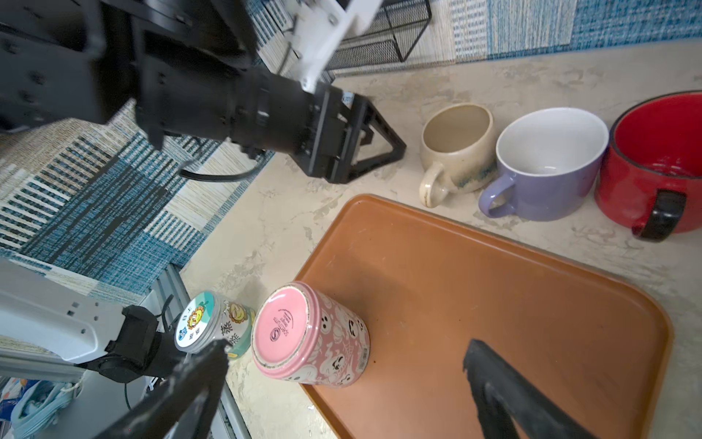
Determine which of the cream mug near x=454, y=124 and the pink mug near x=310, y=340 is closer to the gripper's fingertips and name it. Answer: The pink mug.
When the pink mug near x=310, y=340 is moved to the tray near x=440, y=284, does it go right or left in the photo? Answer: Right.
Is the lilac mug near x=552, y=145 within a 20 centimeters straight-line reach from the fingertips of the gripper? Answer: No.
